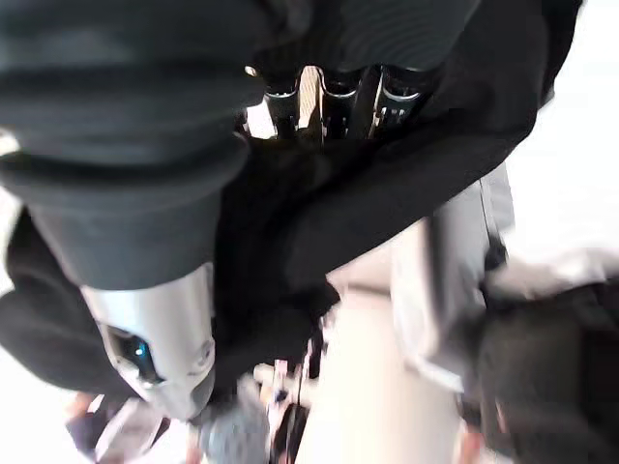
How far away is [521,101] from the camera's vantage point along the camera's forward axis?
8.5cm

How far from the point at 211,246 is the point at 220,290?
0.119 feet

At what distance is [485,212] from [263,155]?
19.0 centimetres

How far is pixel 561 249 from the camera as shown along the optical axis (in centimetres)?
22.4

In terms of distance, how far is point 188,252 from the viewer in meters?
0.06

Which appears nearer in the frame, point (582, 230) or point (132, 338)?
point (132, 338)

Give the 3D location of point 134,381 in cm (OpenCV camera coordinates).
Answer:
(-4.1, 3.4, 7.8)

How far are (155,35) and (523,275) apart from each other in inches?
10.36

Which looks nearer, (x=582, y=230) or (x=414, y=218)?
(x=414, y=218)

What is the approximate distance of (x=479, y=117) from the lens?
88 mm

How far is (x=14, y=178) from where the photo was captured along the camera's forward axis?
0.153ft

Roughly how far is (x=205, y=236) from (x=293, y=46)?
4.6cm

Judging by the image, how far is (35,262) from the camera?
84 millimetres

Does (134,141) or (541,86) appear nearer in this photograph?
(134,141)

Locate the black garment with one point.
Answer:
[291,222]

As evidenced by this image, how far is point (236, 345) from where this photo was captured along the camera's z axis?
0.11 meters

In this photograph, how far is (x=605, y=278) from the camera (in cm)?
20.4

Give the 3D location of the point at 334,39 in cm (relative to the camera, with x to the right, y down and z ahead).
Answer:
(0.9, -4.5, 6.7)
